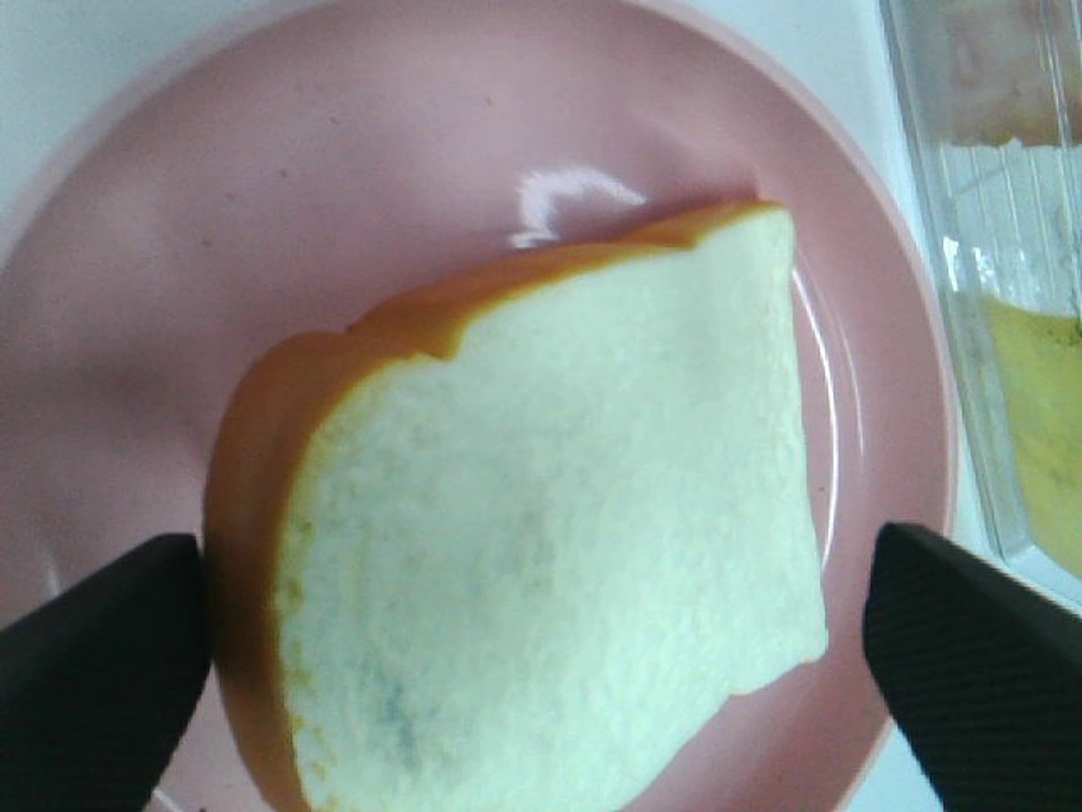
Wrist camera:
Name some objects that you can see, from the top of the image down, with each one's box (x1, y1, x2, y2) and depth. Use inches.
- pink plate: [0, 0, 955, 812], 6.0 in
- clear plastic container: [883, 0, 1082, 607], 7.7 in
- yellow food piece: [986, 298, 1082, 577], 8.3 in

